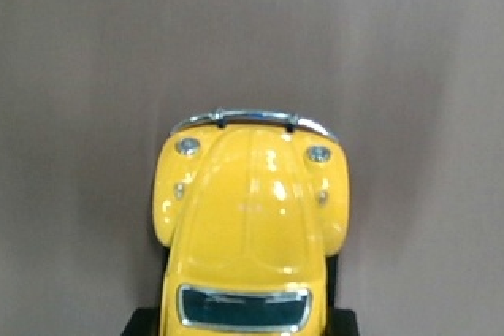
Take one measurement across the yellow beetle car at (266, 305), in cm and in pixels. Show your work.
Real size: about 3.7 cm
Edges: (162, 305), (327, 305)
Size in pixels = 327 - 162 = 165 px
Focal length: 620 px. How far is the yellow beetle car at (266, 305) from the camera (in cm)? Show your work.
Depth = focal length * real size / size in pixels = 620 * 3.7 / 165 = 13.9 cm
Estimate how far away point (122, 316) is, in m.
0.161
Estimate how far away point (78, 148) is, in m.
0.154
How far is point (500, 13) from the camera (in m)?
0.157
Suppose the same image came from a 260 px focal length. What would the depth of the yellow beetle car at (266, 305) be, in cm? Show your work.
Depth = focal length * real size / size in pixels = 260 * 3.7 / 165 = 5.8 cm
